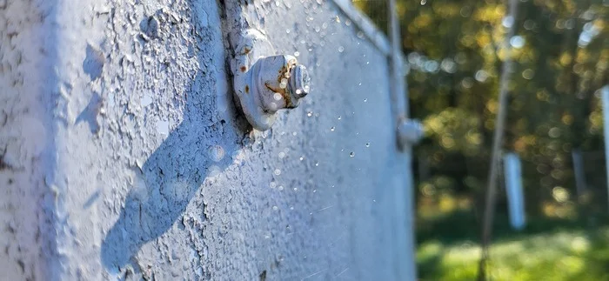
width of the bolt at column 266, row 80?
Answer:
0.028 metres
